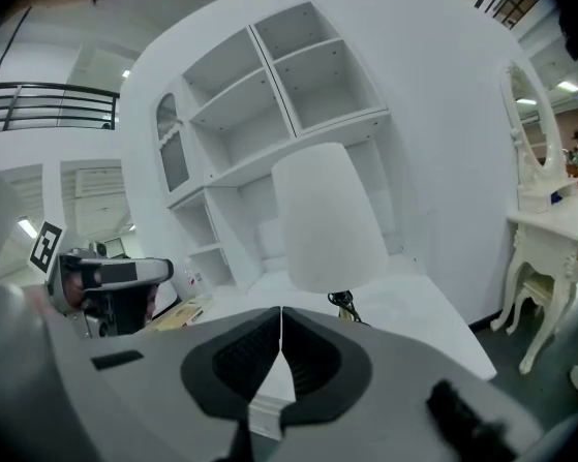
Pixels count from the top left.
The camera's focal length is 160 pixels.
1. How far away does the spot at pixel (345, 244) sit from the point where this was shot in centimetres?
17.4
2. How far off is the spot at pixel (418, 175) from whoever took this picture in centimetres?
34.4
3. Identify whichever of the spot at pixel (215, 224) and the spot at pixel (219, 259) lies farther from the camera.
spot at pixel (219, 259)
4. How far into the scene is the spot at pixel (385, 178), counting from the camera in centimetres?
60.6
5. Please tell me whether the spot at pixel (337, 207) or the spot at pixel (169, 210) is farther from the camera.
spot at pixel (169, 210)
6. What's the length of the vector from the spot at pixel (418, 175) to the spot at pixel (337, 207) in centimetres?
36.0
